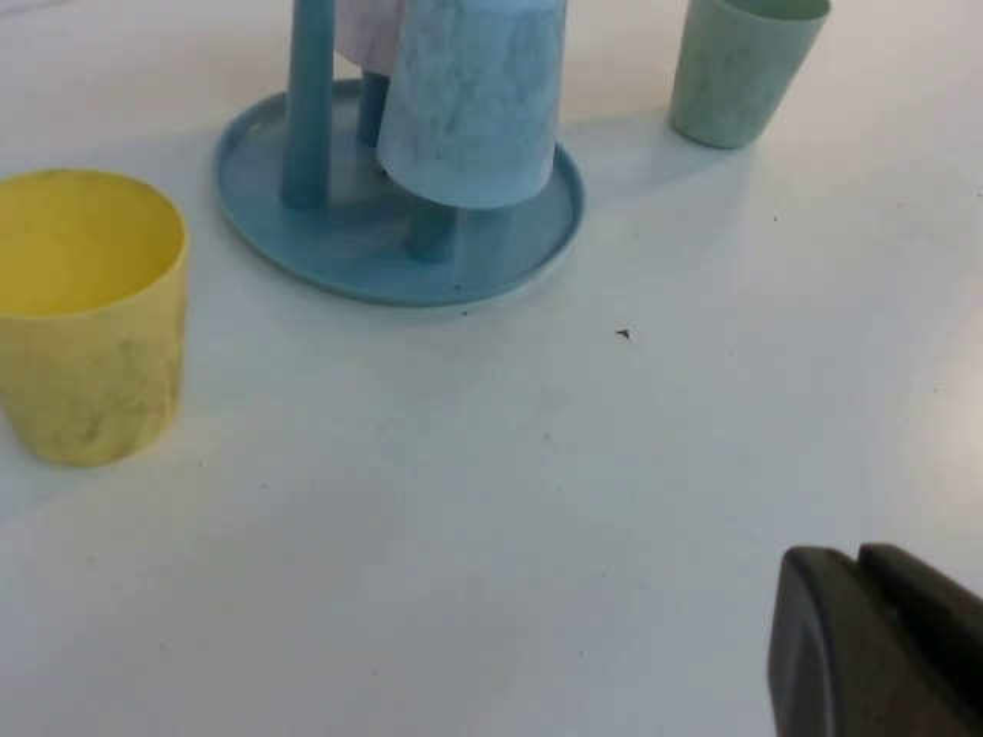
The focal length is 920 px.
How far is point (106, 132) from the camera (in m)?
0.487
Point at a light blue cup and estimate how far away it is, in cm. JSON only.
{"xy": [469, 99], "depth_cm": 35.3}
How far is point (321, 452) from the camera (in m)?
0.360
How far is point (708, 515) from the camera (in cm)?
36.6
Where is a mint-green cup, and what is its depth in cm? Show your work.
Pixel: (742, 69)
Opposite edges: (679, 56), (792, 78)
Size in pixels = √((792 − 679)² + (78 − 56)²) = 115 px
Actual size ≈ 6.5 cm
Depth = focal length × actual size / size in pixels = 920 × 6.5 / 115 = 52.0 cm
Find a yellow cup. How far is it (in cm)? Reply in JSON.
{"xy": [83, 313], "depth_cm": 27.3}
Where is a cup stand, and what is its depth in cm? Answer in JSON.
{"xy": [507, 252], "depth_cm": 46.2}
